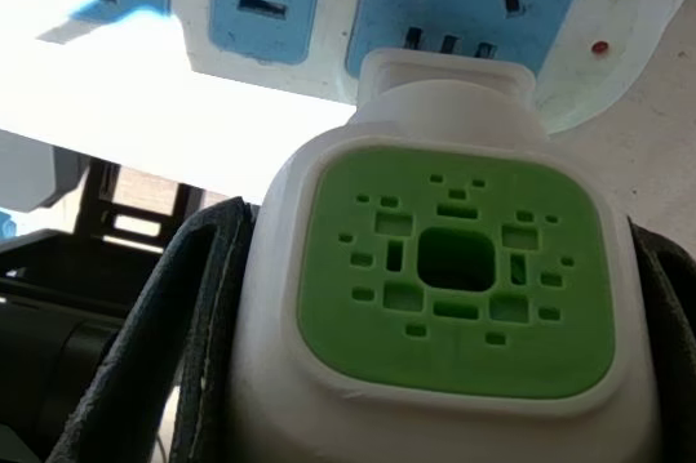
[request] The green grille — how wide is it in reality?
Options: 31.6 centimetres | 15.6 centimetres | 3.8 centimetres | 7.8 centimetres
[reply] 3.8 centimetres
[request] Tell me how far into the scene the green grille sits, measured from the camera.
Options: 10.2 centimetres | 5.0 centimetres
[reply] 10.2 centimetres
